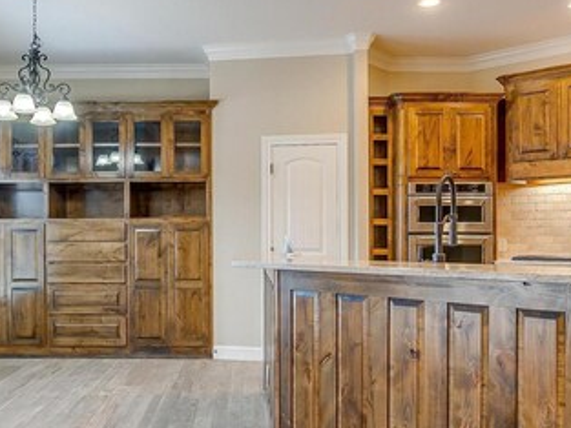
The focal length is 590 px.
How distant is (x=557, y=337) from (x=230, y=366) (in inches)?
143

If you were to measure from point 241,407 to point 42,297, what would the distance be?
2.58 m

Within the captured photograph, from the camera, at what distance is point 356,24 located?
16.8 feet

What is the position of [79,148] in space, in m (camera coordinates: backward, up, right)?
(-5.70, 0.63, -2.01)

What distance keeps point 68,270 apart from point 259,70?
104 inches

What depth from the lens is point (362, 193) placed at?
5.43 metres

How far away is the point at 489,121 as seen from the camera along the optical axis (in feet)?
18.4

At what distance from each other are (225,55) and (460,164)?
240 cm

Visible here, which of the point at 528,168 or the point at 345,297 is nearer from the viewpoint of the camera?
the point at 345,297

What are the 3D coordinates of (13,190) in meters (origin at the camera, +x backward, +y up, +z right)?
(-5.98, 0.24, -2.81)

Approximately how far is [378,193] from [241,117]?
1479mm

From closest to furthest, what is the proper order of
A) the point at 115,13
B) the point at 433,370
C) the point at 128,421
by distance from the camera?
the point at 433,370 → the point at 128,421 → the point at 115,13

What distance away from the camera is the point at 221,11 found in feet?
15.5

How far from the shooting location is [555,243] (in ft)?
18.5

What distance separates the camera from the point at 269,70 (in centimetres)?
564

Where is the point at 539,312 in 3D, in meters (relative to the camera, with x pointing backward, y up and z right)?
(-2.09, -0.34, 0.87)

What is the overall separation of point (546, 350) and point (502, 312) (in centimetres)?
19

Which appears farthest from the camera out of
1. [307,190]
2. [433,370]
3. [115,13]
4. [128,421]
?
[307,190]

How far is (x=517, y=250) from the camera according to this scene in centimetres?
582

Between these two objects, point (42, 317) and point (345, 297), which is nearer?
point (345, 297)

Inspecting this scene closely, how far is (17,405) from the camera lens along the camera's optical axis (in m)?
3.95

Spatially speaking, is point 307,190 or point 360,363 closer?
point 360,363

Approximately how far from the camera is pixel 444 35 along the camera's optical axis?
542cm
